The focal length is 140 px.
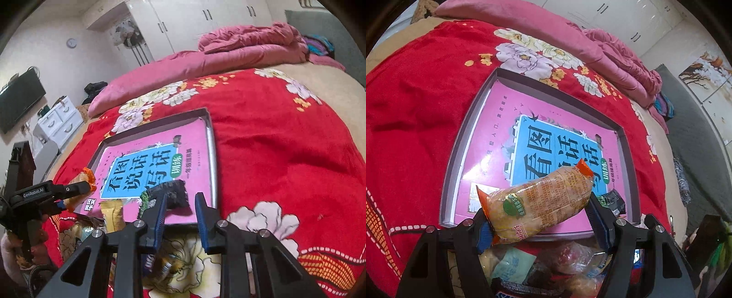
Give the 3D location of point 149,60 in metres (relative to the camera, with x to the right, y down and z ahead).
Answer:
(-0.745, -2.291, 2.587)

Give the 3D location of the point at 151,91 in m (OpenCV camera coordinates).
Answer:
(-0.137, -0.317, 0.577)

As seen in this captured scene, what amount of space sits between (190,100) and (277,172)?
0.274 meters

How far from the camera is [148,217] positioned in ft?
0.286

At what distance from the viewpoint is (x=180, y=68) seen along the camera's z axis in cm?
54.2

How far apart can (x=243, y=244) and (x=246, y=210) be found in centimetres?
9.4

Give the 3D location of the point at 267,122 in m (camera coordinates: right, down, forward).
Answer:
(0.153, -0.067, 0.210)

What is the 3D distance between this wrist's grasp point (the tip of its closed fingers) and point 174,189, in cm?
5.1

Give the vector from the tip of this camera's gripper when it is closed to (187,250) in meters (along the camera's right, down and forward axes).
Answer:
(0.006, 0.070, 0.012)

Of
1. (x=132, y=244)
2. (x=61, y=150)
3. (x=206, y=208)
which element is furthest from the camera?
(x=61, y=150)

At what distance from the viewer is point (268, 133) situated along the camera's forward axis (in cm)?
19.5

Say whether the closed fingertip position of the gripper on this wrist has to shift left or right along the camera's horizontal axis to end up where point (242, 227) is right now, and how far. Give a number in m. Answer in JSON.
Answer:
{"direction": "right", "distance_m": 0.066}

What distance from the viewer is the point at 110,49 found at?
218.2cm

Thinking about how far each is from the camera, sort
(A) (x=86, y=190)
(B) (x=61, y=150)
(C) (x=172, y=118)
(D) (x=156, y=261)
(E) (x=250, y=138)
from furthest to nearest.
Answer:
(B) (x=61, y=150)
(C) (x=172, y=118)
(E) (x=250, y=138)
(A) (x=86, y=190)
(D) (x=156, y=261)

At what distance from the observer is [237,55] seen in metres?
0.467

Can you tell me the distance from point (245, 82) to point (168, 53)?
2429 mm

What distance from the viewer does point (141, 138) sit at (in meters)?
0.339

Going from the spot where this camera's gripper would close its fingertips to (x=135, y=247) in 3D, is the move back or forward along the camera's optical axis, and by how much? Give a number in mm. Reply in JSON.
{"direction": "back", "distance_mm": 71}

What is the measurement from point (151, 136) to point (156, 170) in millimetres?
109

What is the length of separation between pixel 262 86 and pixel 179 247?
39.9 centimetres

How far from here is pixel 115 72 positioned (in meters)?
2.419

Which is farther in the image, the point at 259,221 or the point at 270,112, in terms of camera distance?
the point at 270,112

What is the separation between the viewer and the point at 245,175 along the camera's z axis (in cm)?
17.9

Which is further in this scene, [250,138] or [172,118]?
[172,118]

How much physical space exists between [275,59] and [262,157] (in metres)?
0.686

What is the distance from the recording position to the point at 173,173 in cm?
22.8

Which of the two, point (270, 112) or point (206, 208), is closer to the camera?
point (206, 208)
